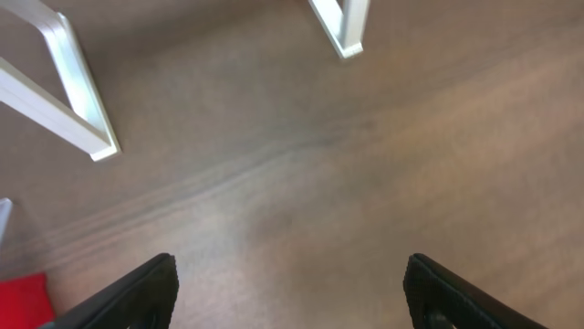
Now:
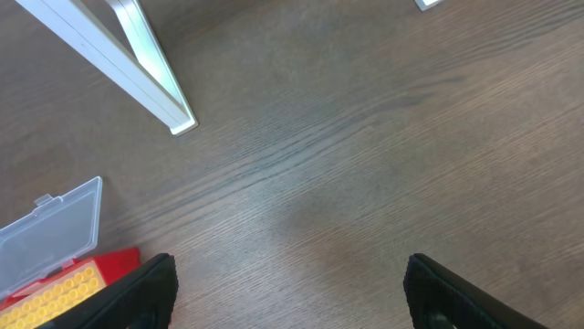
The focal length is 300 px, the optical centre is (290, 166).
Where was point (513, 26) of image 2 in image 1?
[418, 80]
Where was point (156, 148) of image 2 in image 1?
[75, 172]
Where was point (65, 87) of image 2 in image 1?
out of view
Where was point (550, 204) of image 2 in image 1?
[441, 242]
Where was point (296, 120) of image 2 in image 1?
[218, 152]
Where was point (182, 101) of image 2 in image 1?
[104, 129]
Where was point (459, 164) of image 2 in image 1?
[366, 202]
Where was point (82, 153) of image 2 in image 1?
out of view
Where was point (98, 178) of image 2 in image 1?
[7, 201]
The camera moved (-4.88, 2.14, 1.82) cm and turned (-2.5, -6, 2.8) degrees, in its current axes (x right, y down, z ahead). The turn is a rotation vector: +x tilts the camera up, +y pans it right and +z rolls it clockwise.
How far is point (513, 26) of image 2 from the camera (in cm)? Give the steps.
Same point in image 1: (418, 80)
Lens distortion: small
With the camera's turn undone = (418, 80) rotated by (2.5, 6, -2.8) degrees = (454, 53)
Shift in x = 454 - 513 = -59 px
Pixels from centre = 454 - 290 = 164 px
Depth = (focal length * move right - pixels from centre * move ahead) / shift = (300 * (-4.88) - 164 * 1.82) / (-59) = (-1464 - 298.48) / (-59) = -1762.48 / (-59) = 29.9 cm
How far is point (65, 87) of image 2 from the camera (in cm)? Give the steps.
Same point in image 1: out of view, so can't triangulate
Estimated depth: about 32.5 cm
